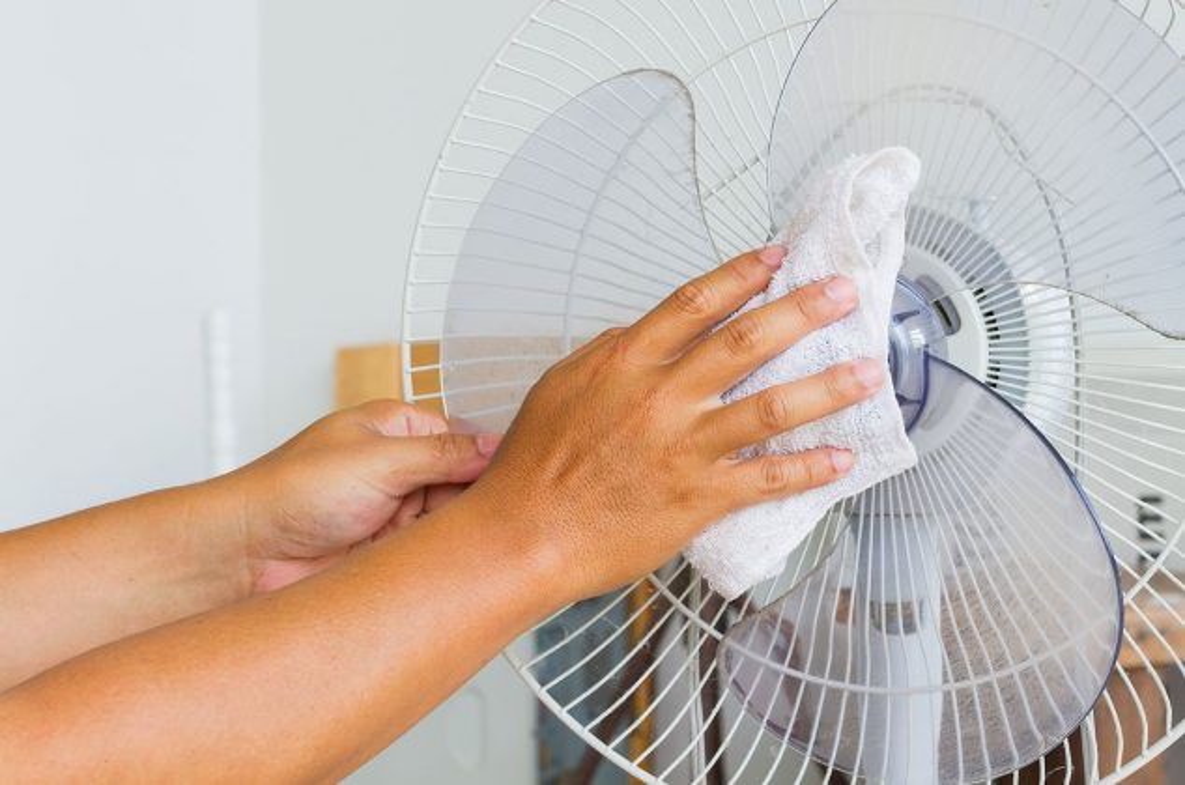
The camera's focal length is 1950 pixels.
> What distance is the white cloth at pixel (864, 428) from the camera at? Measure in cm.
Somewhere near 80.9 cm.
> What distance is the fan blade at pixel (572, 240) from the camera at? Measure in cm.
Somewhere near 96.1 cm.
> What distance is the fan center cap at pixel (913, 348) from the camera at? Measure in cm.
Somewhere near 86.4 cm.
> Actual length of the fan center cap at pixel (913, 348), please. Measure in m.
About 0.065 m, I think.
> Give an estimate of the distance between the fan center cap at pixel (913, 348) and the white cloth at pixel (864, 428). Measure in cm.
Somewhere around 7.1 cm.
